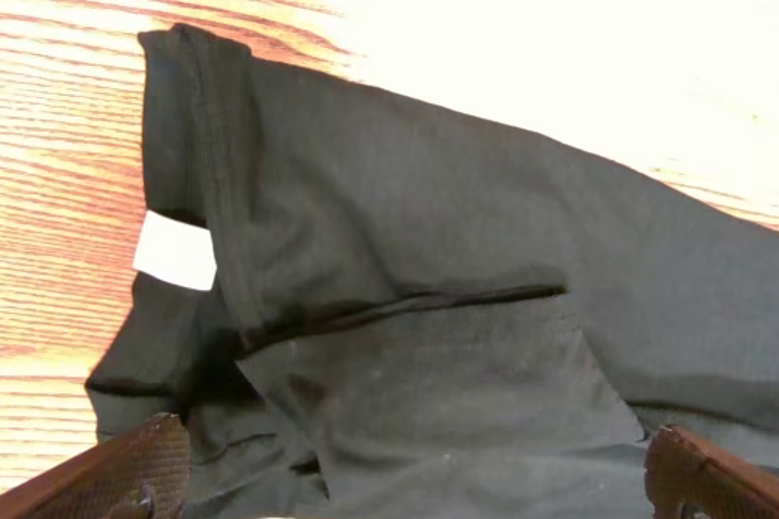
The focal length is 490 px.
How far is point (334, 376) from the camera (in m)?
0.231
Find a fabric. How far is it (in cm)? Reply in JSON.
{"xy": [483, 305], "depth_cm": 23.5}
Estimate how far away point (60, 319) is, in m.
0.221
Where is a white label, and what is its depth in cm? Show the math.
Position in the image: (174, 259)
Opposite edges: (139, 240), (216, 265)
Span in the image = sqrt((216 - 139)**2 + (265 - 240)**2) = 81 px
Real span ~ 3.3 cm
Distance from the camera = focal length * real span / span in the image = 490 * 3.3 / 81 = 20.0 cm
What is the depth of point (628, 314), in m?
0.251
